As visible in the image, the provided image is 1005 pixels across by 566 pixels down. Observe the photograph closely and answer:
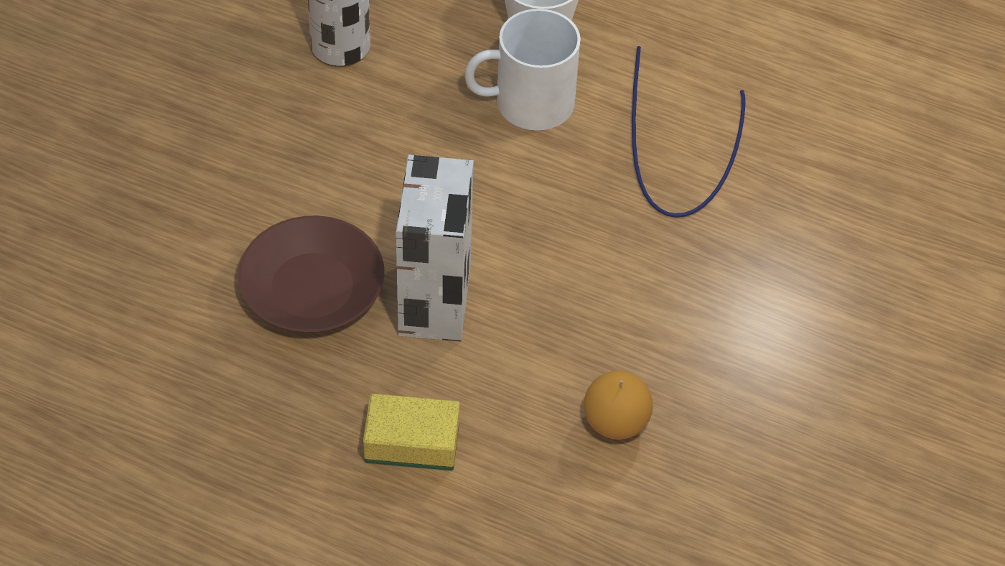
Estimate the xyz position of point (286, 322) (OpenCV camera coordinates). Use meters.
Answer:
(-0.212, 0.039, 1.939)

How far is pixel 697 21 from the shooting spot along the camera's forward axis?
2.23 metres

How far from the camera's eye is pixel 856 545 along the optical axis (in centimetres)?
182.8

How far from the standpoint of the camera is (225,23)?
220.4 centimetres

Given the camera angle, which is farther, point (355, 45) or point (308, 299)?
point (355, 45)

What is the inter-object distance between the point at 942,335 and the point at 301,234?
65.5cm

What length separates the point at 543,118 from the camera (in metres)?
2.11

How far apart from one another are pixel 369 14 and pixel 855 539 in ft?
2.55

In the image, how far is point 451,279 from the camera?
1.87 metres

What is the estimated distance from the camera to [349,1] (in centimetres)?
208.9

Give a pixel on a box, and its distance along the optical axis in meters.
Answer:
(434, 247), 1.834 meters

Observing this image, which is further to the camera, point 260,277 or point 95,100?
point 95,100

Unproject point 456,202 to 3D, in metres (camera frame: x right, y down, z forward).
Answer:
(-0.043, -0.076, 1.842)

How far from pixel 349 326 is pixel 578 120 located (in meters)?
0.36

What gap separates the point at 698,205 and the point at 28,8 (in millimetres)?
785

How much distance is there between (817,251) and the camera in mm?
2034

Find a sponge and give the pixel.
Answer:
(411, 432)

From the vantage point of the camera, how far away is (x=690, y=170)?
82.48 inches
